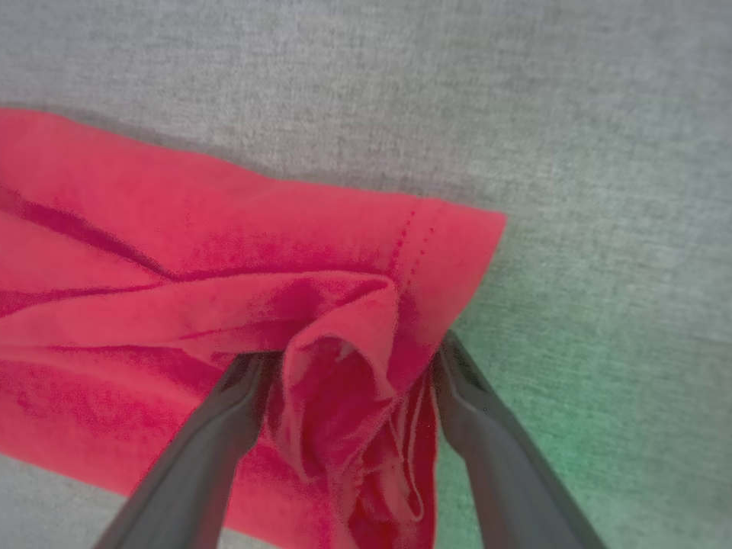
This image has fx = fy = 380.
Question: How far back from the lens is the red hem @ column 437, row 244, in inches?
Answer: 3.3 inches.

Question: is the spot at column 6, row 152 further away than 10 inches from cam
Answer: No.

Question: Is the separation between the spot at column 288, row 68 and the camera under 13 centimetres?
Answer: Yes.

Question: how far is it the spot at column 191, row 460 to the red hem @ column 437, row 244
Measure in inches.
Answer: 2.5 inches.

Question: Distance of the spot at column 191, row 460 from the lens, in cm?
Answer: 6.2 centimetres.

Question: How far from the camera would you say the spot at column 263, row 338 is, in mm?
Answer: 93 millimetres.

